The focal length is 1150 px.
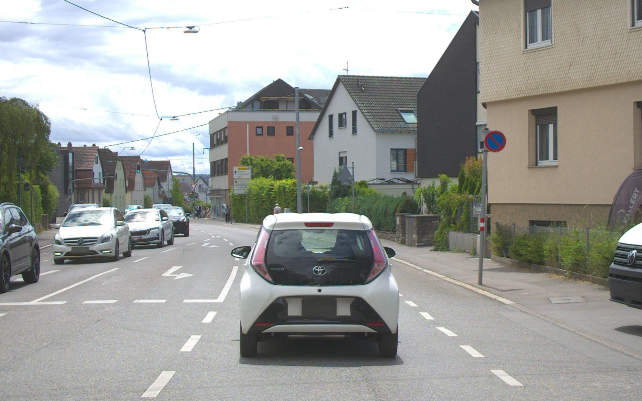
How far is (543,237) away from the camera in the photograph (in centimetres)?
2459

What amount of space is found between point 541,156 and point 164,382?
62.9 ft

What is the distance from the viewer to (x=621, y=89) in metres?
24.5

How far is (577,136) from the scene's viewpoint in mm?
25883

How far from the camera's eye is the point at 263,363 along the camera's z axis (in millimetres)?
11050

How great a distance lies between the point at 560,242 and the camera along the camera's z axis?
23.1 metres

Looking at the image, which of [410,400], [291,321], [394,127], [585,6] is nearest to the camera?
[410,400]

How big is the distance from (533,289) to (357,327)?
1010cm

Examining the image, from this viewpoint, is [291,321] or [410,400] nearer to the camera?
[410,400]

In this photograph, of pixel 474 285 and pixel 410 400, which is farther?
pixel 474 285

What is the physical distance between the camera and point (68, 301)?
59.9ft

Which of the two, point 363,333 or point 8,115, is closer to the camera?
point 363,333

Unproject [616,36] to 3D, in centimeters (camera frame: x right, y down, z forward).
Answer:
(636, -340, 2447)

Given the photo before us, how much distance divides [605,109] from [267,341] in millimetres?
15805

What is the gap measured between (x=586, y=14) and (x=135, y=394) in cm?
1883

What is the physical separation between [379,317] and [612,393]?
240cm

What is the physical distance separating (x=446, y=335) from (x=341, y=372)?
3.46 m

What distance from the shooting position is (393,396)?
897 centimetres

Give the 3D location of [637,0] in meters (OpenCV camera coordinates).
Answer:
(6.64, -4.05, 23.83)

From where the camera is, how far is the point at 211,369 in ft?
34.4

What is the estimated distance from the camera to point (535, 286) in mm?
21238

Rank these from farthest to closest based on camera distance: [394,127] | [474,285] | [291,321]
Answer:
[394,127] > [474,285] > [291,321]

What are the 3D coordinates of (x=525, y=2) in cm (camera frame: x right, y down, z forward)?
(498, -463, 2759)
